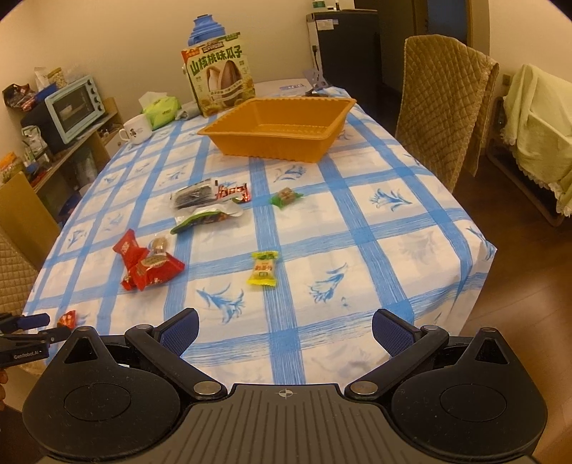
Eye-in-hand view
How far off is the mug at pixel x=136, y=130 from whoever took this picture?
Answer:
~71.0 cm
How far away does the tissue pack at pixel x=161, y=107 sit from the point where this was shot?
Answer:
~79.2 cm
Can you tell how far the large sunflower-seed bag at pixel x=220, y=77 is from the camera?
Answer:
~69.2 cm
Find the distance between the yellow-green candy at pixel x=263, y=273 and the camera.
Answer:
~29.6 cm
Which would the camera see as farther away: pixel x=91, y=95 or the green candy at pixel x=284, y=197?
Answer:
pixel x=91, y=95
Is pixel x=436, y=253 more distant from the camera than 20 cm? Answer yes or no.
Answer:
yes
